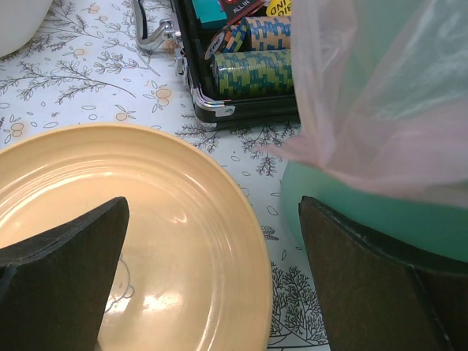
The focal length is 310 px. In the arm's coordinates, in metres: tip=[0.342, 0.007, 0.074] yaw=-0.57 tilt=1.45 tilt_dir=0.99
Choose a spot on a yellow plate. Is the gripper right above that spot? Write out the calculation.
Yellow plate: pixel (192, 289)
Where the gripper would land: (205, 243)
Offset right in the image ~ -0.007 m
Offset up in the image ~ -0.028 m
Image right, in the arm's axes = (cos(yaw), sin(yaw)) = (cos(-0.57), sin(-0.57)) = (0.842, -0.540)
Image up, in the arm's axes = (-sin(yaw), cos(yaw)) = (0.540, 0.842)
Move = offset right * image right + offset up * image up = -0.007 * (0.842, -0.540) + (-0.028) * (0.540, 0.842) = (-0.021, -0.020) m
New position = tip + move = (0.342, 0.007) + (-0.021, -0.020) = (0.321, -0.013) m
Distance to move = sqrt((-0.021)**2 + (-0.020)**2) = 0.029 m
Lined up (within 0.02 m)? 0.029 >= 0.02, so no
